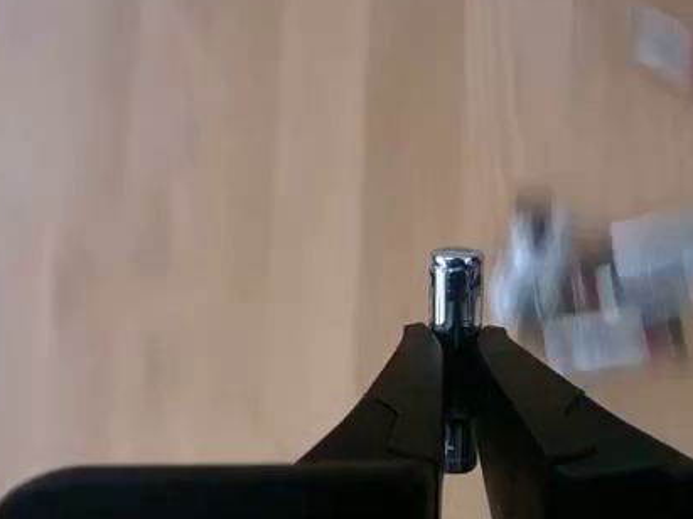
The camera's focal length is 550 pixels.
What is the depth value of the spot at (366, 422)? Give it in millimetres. 67 millimetres
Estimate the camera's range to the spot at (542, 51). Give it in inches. 9.0 inches
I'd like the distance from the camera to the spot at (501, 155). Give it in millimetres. 231 millimetres
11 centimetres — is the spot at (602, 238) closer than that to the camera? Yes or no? no
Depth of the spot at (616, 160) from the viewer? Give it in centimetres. 20.9 centimetres
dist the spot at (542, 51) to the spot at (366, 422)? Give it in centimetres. 21.2 centimetres
